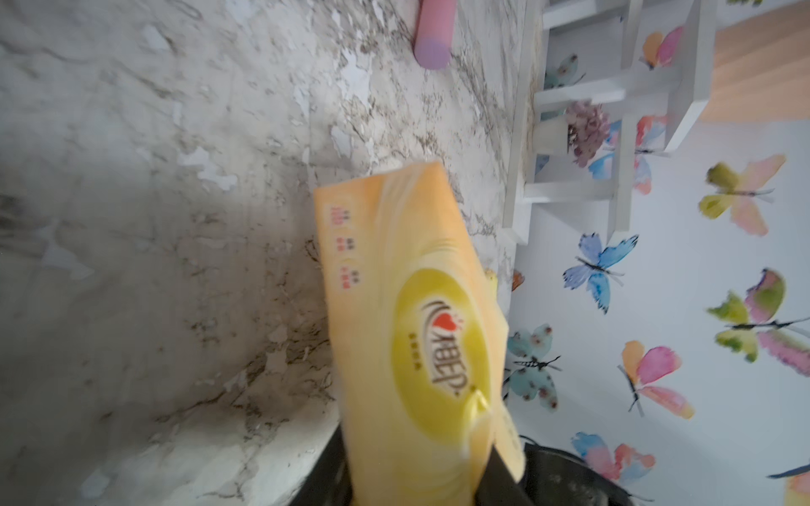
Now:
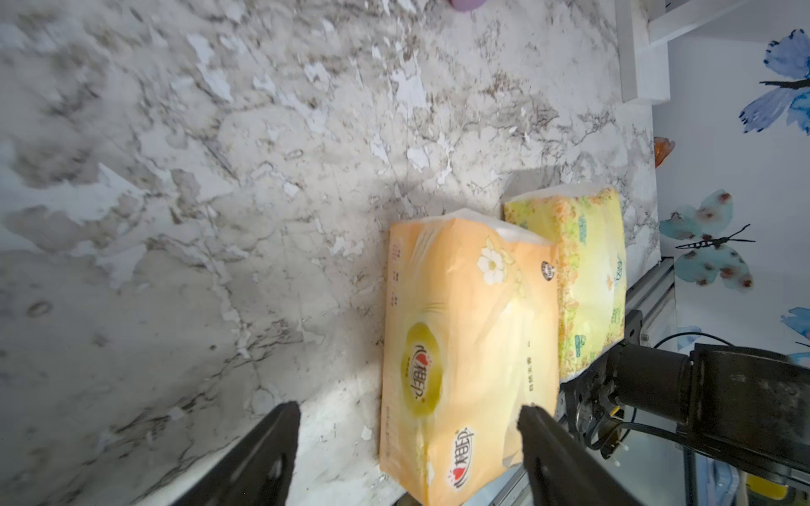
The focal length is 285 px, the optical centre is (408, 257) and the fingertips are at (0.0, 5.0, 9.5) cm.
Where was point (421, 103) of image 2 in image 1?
[362, 98]
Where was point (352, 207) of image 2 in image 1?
[240, 130]
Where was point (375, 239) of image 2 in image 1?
[256, 187]
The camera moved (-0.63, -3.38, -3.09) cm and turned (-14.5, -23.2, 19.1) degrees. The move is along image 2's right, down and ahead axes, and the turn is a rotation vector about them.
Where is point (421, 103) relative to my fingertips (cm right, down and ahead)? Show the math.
Match in image 1: (362, 98)
Lens distortion: small
With the camera's turn undone = (362, 98) rotated by (14.5, 23.2, -19.1) degrees = (407, 1)
Disparity in y = 1 - 103 = -102 px
Pixels from centre = 1 - 257 = -256 px
Depth = (focal length × move down - pixels from centre × move ahead) / disparity = (285 × (-3.38) - (-256) × (-3.09)) / (-102) = (-963.3 - 791.04) / (-102) = -1754.34 / (-102) = 17.2 cm
Right of the camera ≈ 0.8 cm
Down from the camera ≈ -8.7 cm
Offset = (right, down, depth) - fingertips = (0.8, -8.7, 17.2) - (0.0, 5.0, 9.5) = (0.8, -13.7, 7.7) cm
Between the fingers? no
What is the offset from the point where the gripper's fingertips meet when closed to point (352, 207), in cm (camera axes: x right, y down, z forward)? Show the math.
Match in image 1: (240, 130)
Lens distortion: small
With the camera's turn undone = (240, 130) rotated by (14.5, 23.2, -19.1) degrees = (319, 108)
Disparity in y = 108 - 207 = -99 px
Pixels from centre = 108 - 257 = -149 px
Depth = (focal length × move down - pixels from centre × move ahead) / disparity = (285 × (-3.38) - (-149) × (-3.09)) / (-99) = (-963.3 - 460.41) / (-99) = -1423.71 / (-99) = 14.4 cm
Right of the camera = (x - centre x) × depth / focal length = (352 - 408) × 14.4 / 285 = -2.8 cm
Down from the camera = (y - centre y) × depth / focal length = (207 - 257) × 14.4 / 285 = -2.5 cm
Offset = (right, down, depth) - fingertips = (-2.8, -2.5, 14.4) - (0.0, 5.0, 9.5) = (-2.8, -7.5, 4.9) cm
Between the fingers? no
